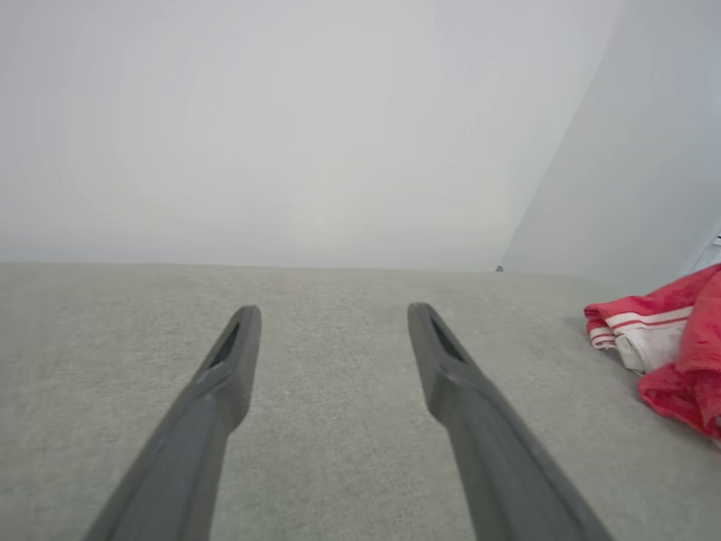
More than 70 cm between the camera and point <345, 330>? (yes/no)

no

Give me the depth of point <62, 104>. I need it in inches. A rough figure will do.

14 in

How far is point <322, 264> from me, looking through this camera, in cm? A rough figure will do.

59 cm

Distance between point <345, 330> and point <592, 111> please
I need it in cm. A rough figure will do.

65 cm

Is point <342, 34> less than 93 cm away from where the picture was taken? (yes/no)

yes

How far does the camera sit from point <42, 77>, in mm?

328 mm

